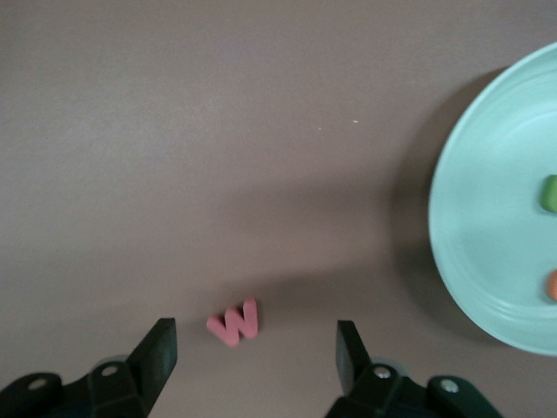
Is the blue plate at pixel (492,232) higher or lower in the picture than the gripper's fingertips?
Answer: Higher.
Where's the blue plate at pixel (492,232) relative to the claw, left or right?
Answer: Right!
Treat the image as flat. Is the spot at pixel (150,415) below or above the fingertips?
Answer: Below.
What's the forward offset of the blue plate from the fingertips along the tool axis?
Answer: 64mm.
